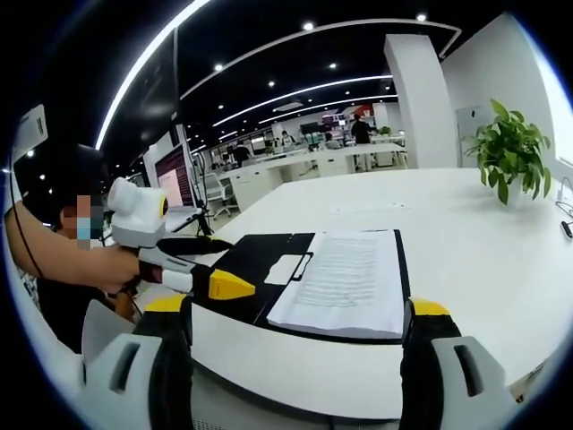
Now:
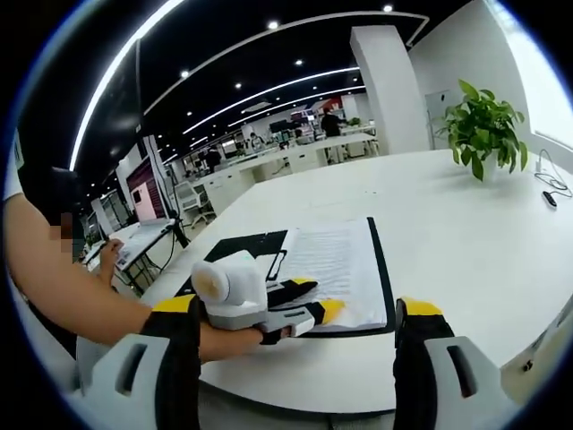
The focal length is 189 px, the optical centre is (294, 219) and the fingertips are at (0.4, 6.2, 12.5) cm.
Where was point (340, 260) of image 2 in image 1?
[366, 267]
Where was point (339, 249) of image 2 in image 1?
[365, 257]
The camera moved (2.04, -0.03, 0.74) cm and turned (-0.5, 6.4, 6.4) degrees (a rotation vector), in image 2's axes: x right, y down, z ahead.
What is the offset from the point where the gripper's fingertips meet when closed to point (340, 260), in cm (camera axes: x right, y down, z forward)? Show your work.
Same point in image 1: (366, 267)
Lens distortion: small
Without the rotation = (366, 267) rotated by (0.5, -6.4, -6.4) degrees = (347, 257)
Disparity in x = 347 - 340 = 7 px, too small to triangulate
Depth by eye ≈ 34.8 cm
Right of the camera ≈ 8.9 cm
Down from the camera ≈ 7.8 cm
Offset = (right, down, depth) - fingertips = (8.9, 7.8, 34.8) - (0.4, 6.2, 12.5) = (8.5, 1.6, 22.3) cm
Is that point where the fingertips would close? no
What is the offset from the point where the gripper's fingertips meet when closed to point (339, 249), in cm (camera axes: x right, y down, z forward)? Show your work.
Same point in image 1: (365, 257)
Lens distortion: small
Without the rotation = (365, 257) rotated by (0.5, -6.4, -6.4) degrees = (345, 247)
Disparity in x = 345 - 339 = 6 px, too small to triangulate
Depth by eye ≈ 37.8 cm
Right of the camera ≈ 9.4 cm
Down from the camera ≈ 6.2 cm
Offset = (right, down, depth) - fingertips = (9.4, 6.2, 37.8) - (0.4, 6.2, 12.5) = (9.0, 0.0, 25.3) cm
Is that point where the fingertips would close? no
